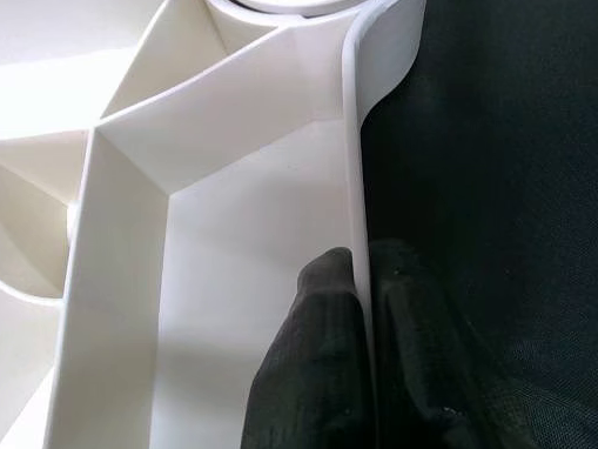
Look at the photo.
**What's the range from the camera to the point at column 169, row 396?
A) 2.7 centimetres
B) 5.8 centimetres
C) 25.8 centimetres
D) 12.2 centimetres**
D)

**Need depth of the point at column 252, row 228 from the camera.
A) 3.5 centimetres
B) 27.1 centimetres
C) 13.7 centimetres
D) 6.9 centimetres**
C)

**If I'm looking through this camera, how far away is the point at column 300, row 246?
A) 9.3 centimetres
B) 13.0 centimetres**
B)

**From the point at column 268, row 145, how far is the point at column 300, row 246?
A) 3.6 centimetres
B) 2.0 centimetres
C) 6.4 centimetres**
A)

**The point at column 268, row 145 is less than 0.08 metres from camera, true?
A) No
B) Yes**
A)

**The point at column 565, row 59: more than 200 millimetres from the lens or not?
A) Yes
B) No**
B)

